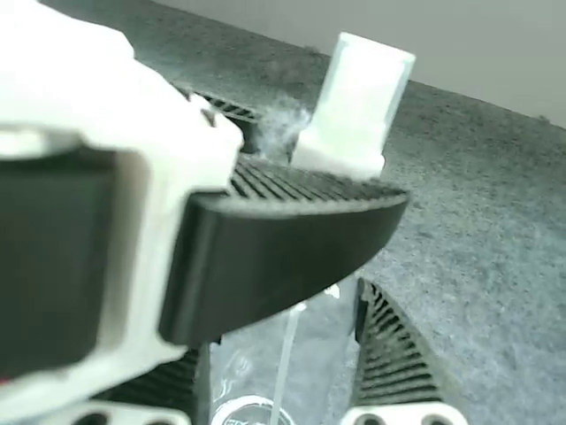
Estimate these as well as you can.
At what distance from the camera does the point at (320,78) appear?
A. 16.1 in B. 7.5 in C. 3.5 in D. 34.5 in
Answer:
A
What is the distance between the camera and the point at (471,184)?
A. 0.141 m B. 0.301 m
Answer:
B
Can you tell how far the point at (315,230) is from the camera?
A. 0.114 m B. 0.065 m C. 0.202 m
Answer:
B
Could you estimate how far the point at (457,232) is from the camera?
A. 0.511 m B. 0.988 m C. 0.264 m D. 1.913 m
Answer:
C
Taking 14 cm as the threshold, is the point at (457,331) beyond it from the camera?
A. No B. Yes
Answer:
B
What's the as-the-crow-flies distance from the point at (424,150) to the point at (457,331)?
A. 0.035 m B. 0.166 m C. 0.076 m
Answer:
B
